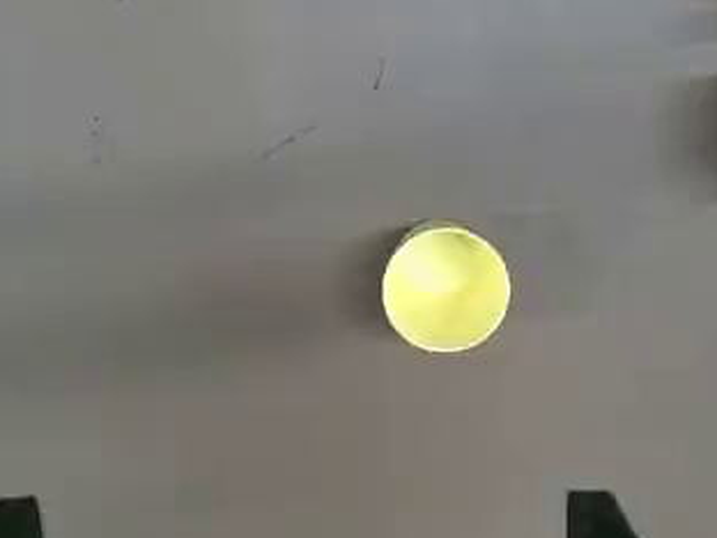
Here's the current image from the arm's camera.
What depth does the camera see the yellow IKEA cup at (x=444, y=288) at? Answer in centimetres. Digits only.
54.7
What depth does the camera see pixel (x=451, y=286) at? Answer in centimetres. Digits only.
54.7
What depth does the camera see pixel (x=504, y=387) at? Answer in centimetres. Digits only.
63.9
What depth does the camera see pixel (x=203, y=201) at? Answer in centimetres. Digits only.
61.0
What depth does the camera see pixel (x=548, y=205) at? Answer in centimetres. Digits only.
60.5
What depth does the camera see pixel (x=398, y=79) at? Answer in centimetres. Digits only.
58.6
